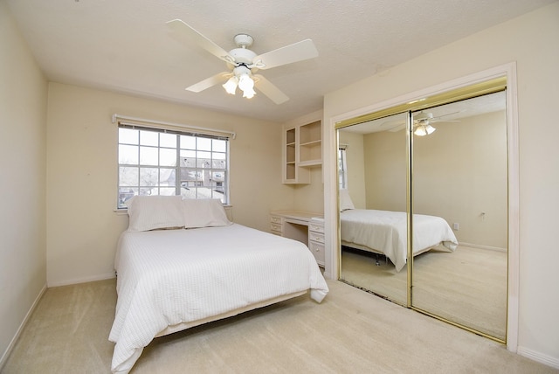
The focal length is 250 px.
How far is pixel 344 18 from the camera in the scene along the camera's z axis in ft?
6.00

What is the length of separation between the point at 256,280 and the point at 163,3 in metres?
2.08

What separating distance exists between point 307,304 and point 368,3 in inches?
98.9

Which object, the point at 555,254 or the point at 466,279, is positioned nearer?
the point at 555,254

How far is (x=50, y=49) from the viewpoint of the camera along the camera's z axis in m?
2.25

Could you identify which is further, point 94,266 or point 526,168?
point 94,266

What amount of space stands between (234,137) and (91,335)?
9.98ft

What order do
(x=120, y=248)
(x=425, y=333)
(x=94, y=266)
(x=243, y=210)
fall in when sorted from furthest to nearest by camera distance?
(x=243, y=210)
(x=94, y=266)
(x=120, y=248)
(x=425, y=333)

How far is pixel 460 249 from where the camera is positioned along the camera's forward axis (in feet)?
7.59

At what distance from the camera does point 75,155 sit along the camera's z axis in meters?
3.06

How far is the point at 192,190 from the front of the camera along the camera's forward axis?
3898 millimetres

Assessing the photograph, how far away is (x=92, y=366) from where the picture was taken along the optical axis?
5.30ft

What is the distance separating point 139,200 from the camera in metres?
3.21

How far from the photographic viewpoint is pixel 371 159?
2934 mm

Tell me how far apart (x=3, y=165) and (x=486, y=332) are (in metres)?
3.69

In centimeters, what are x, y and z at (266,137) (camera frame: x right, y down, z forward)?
(-23, -88, 455)

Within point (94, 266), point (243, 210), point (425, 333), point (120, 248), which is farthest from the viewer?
point (243, 210)

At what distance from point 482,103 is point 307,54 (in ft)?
4.95

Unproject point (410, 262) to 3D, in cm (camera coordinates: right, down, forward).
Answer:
(130, 74, 251)

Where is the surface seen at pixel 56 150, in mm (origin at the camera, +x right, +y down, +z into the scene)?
(-2607, -423, 2971)

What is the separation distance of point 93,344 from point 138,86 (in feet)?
8.69

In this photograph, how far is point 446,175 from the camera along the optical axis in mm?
2352

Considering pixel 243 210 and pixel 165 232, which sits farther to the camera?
pixel 243 210
